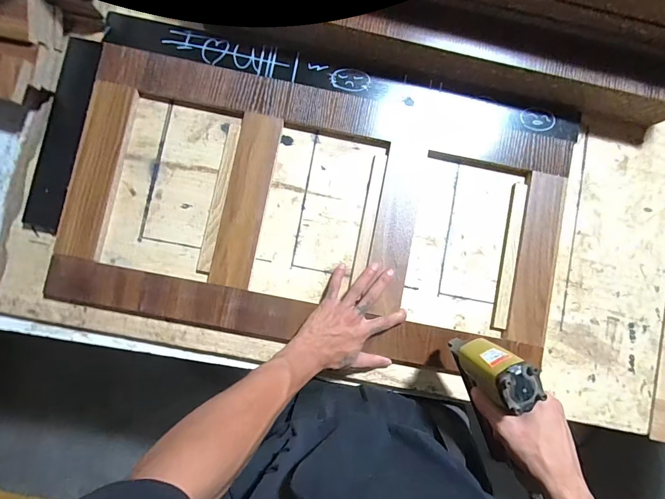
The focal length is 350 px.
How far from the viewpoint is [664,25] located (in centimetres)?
46.0

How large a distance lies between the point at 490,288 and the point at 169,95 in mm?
592

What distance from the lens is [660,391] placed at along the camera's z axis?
1.823ft

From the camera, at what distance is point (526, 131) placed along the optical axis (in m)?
0.565

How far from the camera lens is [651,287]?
56.9cm

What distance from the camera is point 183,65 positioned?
21.10 inches

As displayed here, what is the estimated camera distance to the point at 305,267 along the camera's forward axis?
1.779 ft

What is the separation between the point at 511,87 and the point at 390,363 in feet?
1.524

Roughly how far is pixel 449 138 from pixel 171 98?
44.5 cm

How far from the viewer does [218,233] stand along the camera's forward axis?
529 millimetres

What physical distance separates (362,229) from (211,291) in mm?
248

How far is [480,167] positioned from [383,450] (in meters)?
0.446

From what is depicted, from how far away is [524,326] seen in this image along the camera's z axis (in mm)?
532

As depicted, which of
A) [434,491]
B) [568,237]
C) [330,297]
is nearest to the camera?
[434,491]

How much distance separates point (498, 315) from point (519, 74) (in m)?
0.365

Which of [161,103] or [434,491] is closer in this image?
[434,491]

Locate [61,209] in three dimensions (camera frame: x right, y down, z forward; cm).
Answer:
(-40.7, -6.0, 51.8)

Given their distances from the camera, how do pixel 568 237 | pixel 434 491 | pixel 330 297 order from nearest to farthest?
pixel 434 491 → pixel 330 297 → pixel 568 237

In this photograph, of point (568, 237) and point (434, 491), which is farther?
point (568, 237)

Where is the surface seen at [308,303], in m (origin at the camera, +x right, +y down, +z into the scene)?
(-0.037, 0.082, 0.528)

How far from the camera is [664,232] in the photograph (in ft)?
1.887

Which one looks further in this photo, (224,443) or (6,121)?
(6,121)

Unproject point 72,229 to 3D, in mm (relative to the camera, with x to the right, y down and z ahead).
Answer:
(-389, -29, 515)
